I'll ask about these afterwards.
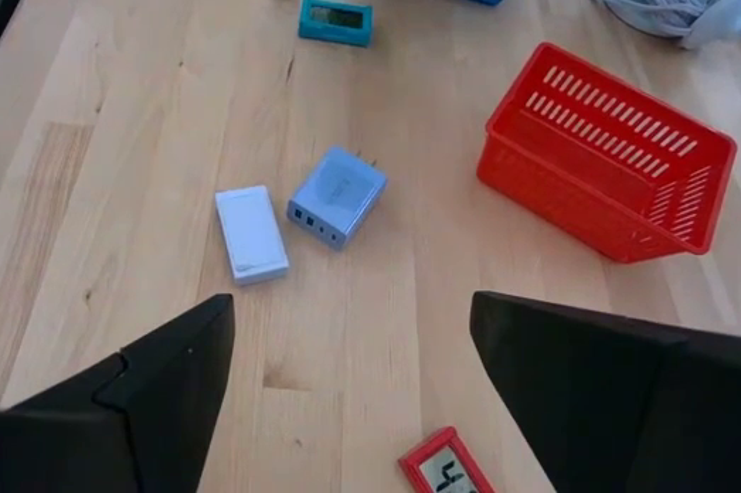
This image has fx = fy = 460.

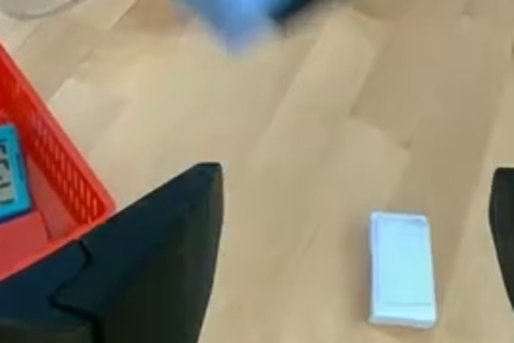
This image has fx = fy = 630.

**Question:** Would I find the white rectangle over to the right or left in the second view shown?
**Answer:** Right.

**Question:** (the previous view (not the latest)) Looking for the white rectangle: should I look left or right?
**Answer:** Left.

